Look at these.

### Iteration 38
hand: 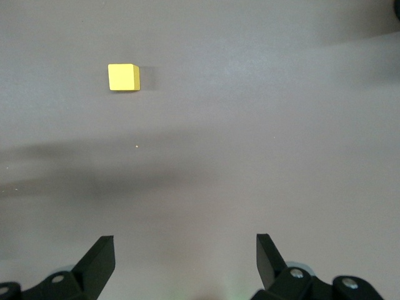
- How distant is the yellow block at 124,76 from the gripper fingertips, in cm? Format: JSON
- {"result_cm": 39.3}

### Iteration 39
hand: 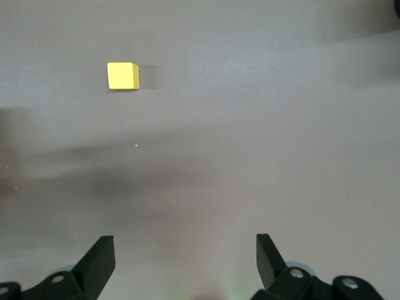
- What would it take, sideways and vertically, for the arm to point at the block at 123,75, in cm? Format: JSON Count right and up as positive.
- {"right_cm": -13.8, "up_cm": 17.0}

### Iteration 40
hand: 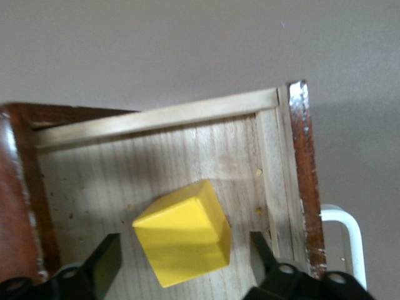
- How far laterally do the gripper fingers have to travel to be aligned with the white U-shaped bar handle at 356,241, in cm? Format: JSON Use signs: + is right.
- {"right_cm": 10.9}
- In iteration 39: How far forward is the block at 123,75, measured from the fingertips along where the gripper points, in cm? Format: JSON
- {"result_cm": 32.7}
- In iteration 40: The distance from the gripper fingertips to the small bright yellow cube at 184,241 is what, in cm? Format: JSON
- {"result_cm": 2.3}
